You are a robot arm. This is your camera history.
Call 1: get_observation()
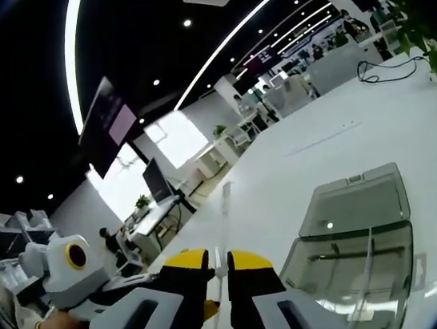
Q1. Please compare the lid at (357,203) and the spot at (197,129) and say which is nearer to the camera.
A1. The lid at (357,203)

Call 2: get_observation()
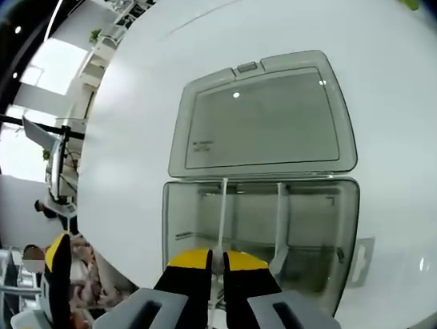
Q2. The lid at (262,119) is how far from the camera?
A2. Approx. 0.138m

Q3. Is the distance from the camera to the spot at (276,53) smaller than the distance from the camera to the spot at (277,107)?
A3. Nope

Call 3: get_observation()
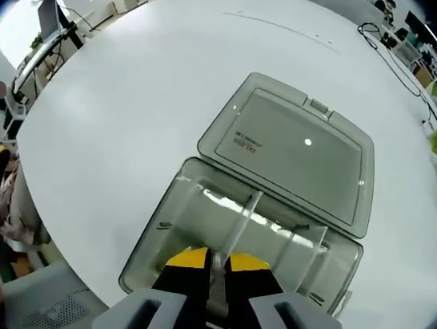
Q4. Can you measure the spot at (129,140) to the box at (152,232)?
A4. Approx. 0.119m

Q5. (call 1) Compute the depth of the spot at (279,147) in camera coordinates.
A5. Approx. 0.701m

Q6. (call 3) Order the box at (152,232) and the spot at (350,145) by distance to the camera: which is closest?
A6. The box at (152,232)

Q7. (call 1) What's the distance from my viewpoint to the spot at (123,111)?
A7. Approx. 0.729m

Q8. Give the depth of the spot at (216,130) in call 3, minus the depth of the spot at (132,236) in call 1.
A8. -1.660m

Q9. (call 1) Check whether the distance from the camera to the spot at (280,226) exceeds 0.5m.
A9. Nope

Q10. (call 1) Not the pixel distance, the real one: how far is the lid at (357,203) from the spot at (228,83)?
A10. Approx. 6.106m

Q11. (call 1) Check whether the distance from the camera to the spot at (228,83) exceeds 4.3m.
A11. Yep

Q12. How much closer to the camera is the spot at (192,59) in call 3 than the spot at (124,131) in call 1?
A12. 0.553m

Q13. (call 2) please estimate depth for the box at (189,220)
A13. Approx. 0.190m

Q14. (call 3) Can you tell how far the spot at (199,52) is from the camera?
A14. Approx. 0.229m

